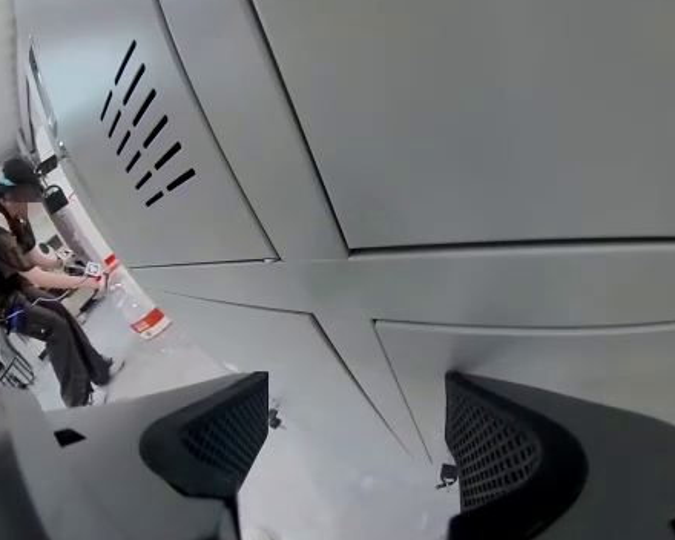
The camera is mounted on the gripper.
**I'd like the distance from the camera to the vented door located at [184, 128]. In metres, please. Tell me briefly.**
The distance from the camera to the vented door located at [184, 128] is 0.068 m.

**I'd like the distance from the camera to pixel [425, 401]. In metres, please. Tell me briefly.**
The distance from the camera to pixel [425, 401] is 0.123 m.

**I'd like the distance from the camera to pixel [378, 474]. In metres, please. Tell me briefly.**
The distance from the camera to pixel [378, 474] is 0.389 m.

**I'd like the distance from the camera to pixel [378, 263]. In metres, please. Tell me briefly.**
The distance from the camera to pixel [378, 263] is 0.071 m.

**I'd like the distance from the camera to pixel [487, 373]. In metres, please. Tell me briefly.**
The distance from the camera to pixel [487, 373] is 0.090 m.

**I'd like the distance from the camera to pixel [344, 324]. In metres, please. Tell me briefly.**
The distance from the camera to pixel [344, 324] is 0.106 m.

